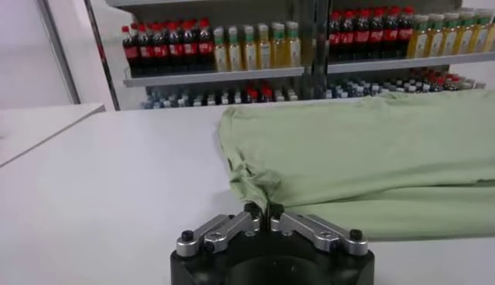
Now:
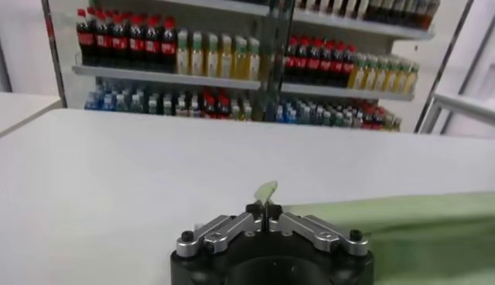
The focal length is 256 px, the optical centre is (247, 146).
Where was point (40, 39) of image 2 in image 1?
[99, 63]
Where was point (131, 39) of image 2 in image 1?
[171, 45]
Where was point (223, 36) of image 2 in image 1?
[259, 25]
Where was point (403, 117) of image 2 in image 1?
[486, 82]
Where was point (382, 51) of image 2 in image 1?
[449, 7]
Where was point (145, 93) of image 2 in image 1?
[189, 96]
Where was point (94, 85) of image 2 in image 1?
[145, 96]
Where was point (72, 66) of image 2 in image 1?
[123, 80]
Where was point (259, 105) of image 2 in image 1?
[305, 92]
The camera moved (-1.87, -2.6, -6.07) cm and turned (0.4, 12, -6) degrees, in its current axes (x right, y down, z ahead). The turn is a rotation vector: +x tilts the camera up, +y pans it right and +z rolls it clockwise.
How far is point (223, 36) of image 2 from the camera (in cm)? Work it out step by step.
In image 1: (259, 25)
Lens distortion: small
Corrected for the turn = (259, 25) rotated by (-0.4, -12, 6) degrees = (218, 25)
Disparity in y = 25 − 36 = -11 px
Pixels from centre = 25 − 146 = -121 px
Depth = (focal length × move down − pixels from centre × move ahead) / disparity = (256 × (-2.6) − (-121) × (-6.07)) / (-11) = (-665.6 − 734.47) / (-11) = -1400.07 / (-11) = 127.3 cm
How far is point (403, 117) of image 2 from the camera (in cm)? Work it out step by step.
In image 1: (486, 82)
Lens distortion: small
Corrected for the turn = (486, 82) rotated by (-0.4, -12, 6) degrees = (405, 112)
Disparity in y = 112 − 117 = -5 px, too small to triangulate
Depth ≈ 169.8 cm
